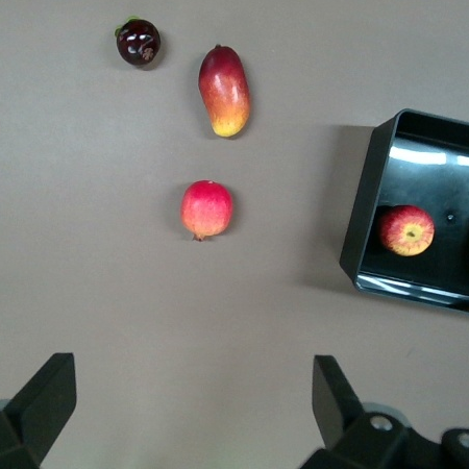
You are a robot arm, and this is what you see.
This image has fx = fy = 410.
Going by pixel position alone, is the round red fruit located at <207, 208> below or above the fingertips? Above.
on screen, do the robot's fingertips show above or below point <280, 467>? Above.
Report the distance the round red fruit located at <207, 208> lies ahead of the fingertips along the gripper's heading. 39.3 cm forward.
